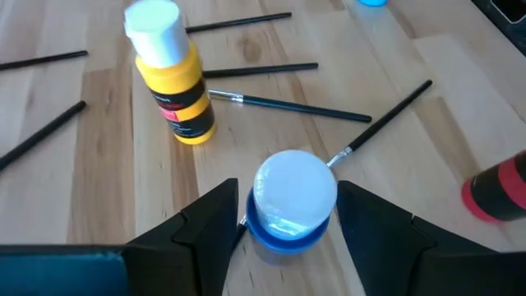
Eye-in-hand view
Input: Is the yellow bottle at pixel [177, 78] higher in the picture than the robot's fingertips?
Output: yes
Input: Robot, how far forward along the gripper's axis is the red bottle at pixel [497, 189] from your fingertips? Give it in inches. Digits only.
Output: 1.7
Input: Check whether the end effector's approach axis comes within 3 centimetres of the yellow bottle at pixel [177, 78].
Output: no
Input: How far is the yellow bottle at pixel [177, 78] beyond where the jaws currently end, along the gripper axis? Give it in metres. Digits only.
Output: 0.049
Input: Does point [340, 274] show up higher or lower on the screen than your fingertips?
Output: lower
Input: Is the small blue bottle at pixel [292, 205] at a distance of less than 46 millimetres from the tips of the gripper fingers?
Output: yes
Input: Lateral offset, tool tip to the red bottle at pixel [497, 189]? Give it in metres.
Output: right 0.128
